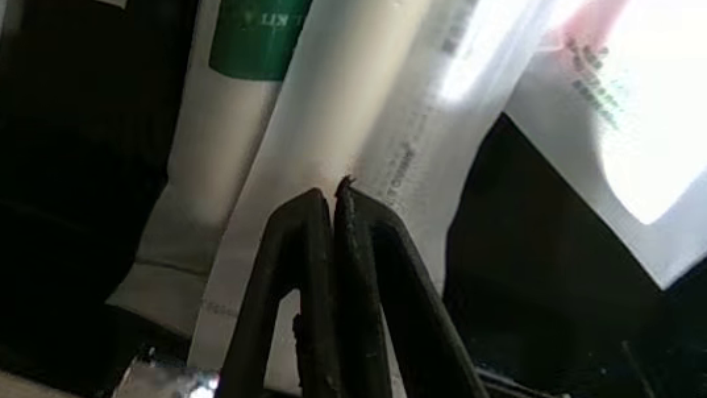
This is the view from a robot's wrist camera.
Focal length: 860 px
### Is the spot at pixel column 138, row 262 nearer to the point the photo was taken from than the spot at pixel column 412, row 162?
no

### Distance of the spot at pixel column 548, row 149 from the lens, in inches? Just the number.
6.1

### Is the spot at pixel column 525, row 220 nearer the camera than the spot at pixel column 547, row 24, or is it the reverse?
spot at pixel column 547, row 24

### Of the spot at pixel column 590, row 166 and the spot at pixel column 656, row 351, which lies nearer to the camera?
spot at pixel column 590, row 166

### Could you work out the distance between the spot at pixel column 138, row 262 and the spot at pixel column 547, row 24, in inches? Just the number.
3.4

